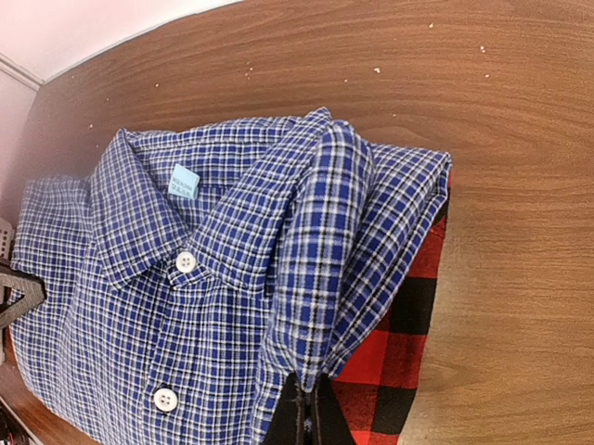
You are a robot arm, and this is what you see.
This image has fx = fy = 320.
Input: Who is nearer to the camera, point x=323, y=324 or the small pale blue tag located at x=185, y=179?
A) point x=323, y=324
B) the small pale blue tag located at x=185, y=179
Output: A
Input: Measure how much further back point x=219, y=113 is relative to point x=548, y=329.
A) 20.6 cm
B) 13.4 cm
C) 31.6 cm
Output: B
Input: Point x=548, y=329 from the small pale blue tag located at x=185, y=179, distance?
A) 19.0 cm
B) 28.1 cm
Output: B
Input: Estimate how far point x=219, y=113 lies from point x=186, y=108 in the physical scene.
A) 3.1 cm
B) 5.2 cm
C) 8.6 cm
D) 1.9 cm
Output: B
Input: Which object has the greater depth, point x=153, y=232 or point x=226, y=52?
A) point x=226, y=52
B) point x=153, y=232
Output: A
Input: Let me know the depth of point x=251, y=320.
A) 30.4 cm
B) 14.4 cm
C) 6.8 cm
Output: B
